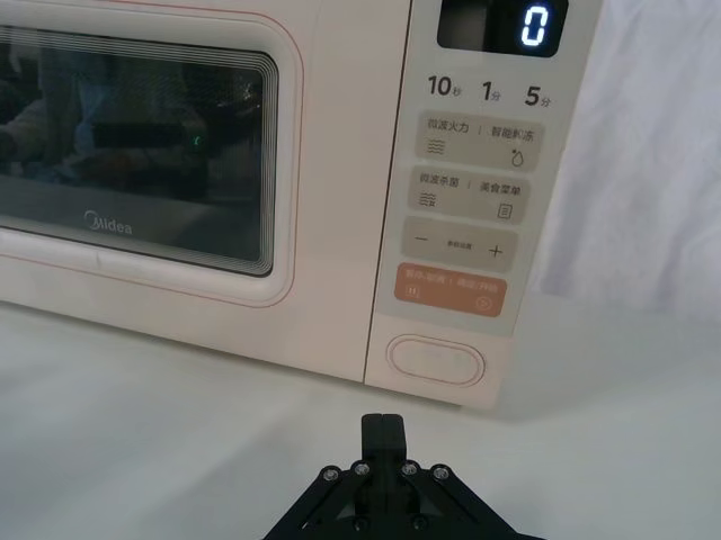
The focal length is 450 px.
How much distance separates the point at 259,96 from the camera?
0.232m

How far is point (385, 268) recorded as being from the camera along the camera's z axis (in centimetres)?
24.8

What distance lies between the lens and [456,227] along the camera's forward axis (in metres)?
0.230

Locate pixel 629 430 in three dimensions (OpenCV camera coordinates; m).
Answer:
(0.175, 0.102, 0.291)

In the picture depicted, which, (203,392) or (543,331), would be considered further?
(543,331)

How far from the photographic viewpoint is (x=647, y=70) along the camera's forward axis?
446 millimetres

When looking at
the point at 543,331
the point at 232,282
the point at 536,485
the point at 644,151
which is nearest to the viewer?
the point at 536,485

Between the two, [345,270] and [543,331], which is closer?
[345,270]

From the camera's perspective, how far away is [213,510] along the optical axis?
20.2 cm

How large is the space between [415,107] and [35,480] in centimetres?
25.2

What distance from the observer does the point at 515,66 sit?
0.197 m

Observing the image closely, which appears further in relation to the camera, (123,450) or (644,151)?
(644,151)

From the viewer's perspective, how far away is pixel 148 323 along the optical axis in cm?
30.4

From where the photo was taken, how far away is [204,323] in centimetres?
29.2

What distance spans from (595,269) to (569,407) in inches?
11.13

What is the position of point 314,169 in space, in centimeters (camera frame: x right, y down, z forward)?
(-2.6, -5.8, 23.6)

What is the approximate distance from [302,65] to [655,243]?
0.473 meters

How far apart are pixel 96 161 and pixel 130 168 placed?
0.023 m

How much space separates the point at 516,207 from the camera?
220 mm

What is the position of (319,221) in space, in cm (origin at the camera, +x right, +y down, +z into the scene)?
(-2.5, -3.1, 24.7)

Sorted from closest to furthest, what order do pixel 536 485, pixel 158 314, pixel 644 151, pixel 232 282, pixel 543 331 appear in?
pixel 536 485 → pixel 232 282 → pixel 158 314 → pixel 543 331 → pixel 644 151

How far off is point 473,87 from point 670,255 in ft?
1.438

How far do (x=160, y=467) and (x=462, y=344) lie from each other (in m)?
0.172
